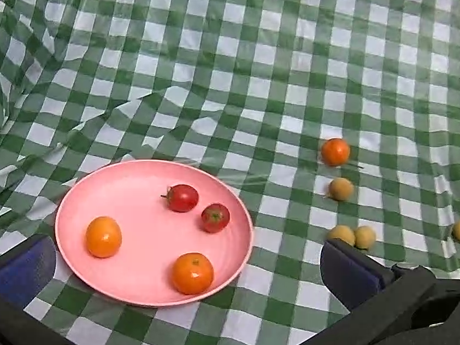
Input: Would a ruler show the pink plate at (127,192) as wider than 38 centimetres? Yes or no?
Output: No
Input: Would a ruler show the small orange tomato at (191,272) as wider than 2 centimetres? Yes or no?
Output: Yes
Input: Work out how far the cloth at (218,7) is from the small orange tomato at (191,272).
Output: 45.3 centimetres
